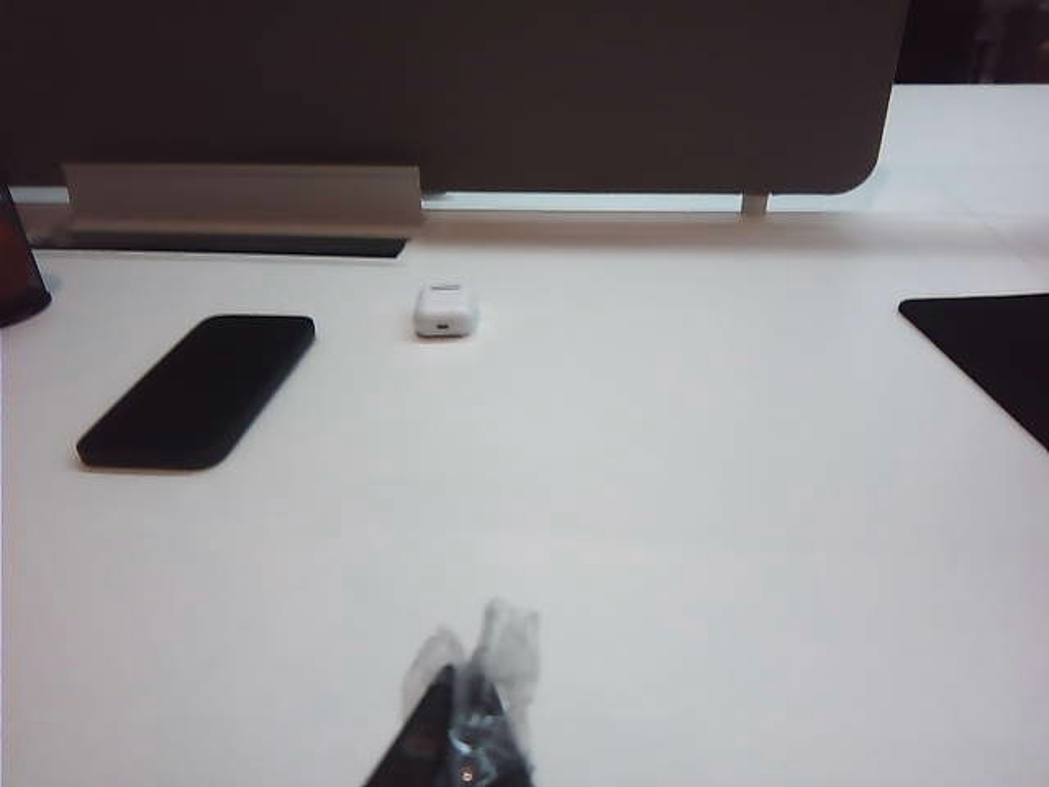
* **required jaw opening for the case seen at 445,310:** 4.3 centimetres
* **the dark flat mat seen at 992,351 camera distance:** 47.3 centimetres
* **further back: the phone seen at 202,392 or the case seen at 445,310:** the case
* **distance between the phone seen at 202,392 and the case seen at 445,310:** 16.1 centimetres
